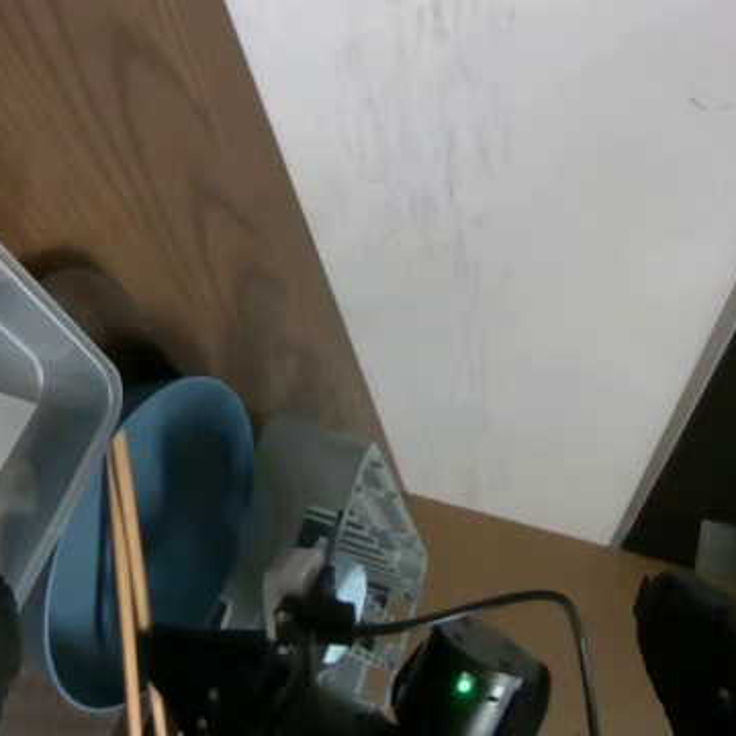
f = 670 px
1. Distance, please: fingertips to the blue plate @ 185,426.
About 0.368 m
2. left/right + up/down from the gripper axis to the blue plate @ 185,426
0.094 m left, 0.161 m down
